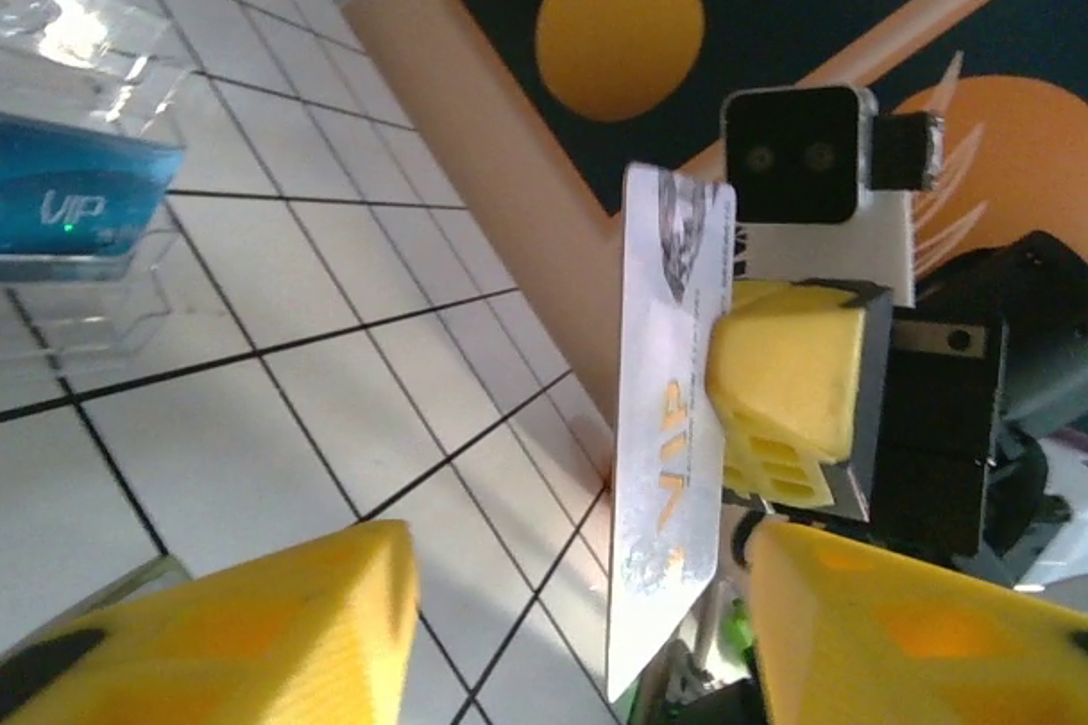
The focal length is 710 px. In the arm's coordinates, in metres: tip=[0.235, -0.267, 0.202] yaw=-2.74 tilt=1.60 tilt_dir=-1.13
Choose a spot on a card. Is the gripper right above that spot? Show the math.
Card: at (671, 439)
Spot straight below the gripper: below the image
Offset right in the image: about 0.016 m
Offset up in the image: about 0.037 m
Image right, in the arm's axes = (cos(yaw), sin(yaw)) = (cos(-2.74), sin(-2.74)) = (-0.920, -0.391)
Image up, in the arm's axes = (-sin(yaw), cos(yaw)) = (0.391, -0.920)
Move = offset right * image right + offset up * image up = 0.016 * (-0.920, -0.391) + 0.037 * (0.391, -0.920) = (0.000, -0.040) m
Target = tip + move = (0.235, -0.267) + (0.000, -0.040) = (0.235, -0.307) m
Distance to move = sqrt(0.000^2 + (-0.040)^2) = 0.040 m
Lined up (within 0.02 m)? 0.040 >= 0.02, so no
